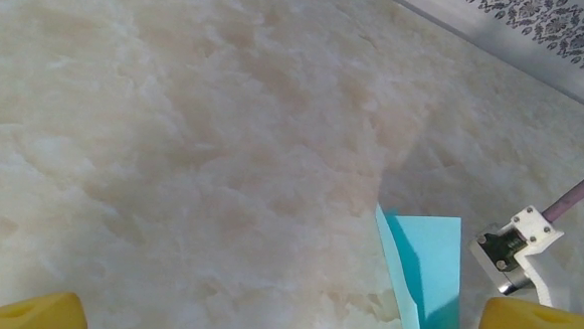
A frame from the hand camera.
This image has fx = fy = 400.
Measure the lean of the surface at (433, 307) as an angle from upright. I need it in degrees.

Approximately 46°

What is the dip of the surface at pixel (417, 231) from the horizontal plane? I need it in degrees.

Approximately 60°

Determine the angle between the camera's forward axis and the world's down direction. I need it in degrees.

Approximately 41°

